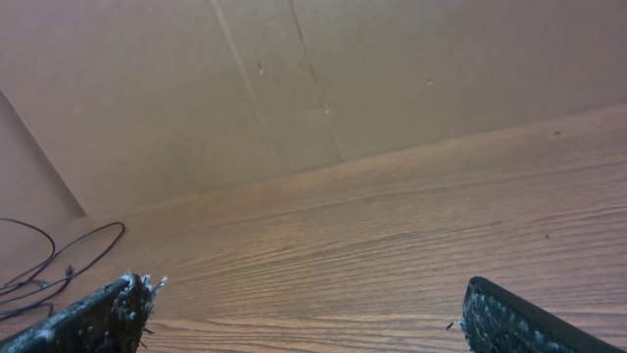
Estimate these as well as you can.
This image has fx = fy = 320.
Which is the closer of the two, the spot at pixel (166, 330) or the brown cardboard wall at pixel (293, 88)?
the spot at pixel (166, 330)
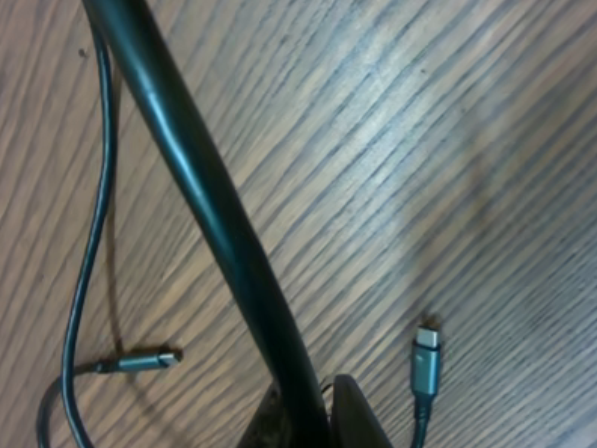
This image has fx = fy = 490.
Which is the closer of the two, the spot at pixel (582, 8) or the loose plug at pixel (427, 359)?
the spot at pixel (582, 8)
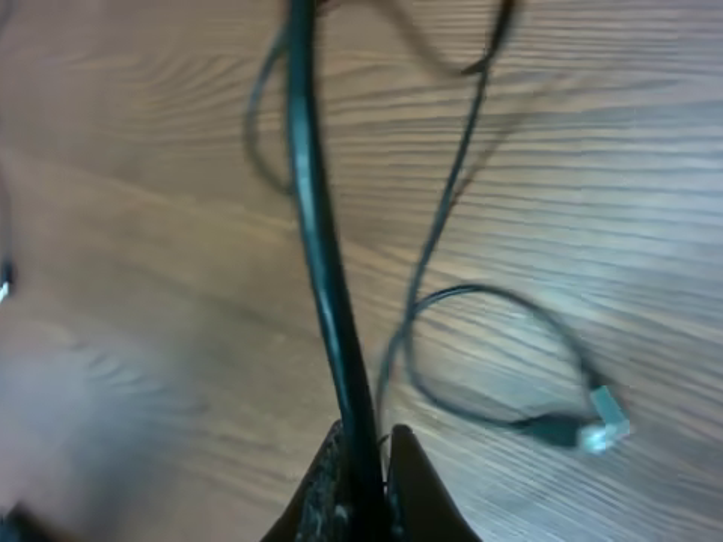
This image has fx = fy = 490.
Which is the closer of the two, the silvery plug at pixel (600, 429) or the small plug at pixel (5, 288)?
the silvery plug
